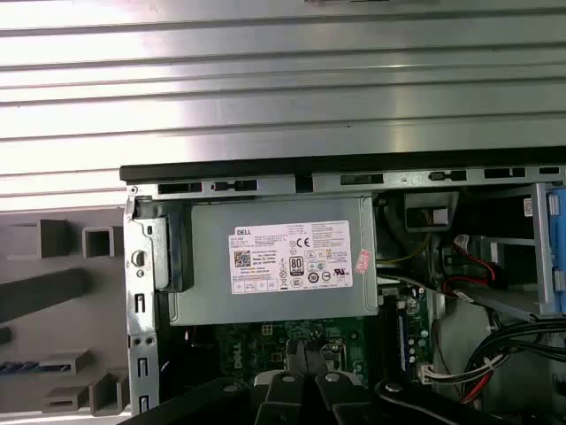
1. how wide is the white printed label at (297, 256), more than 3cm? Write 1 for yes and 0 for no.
1
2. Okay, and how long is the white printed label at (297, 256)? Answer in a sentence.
It comes to about 7.7cm.
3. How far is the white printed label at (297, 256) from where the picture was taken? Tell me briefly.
Depth: 22.4cm.
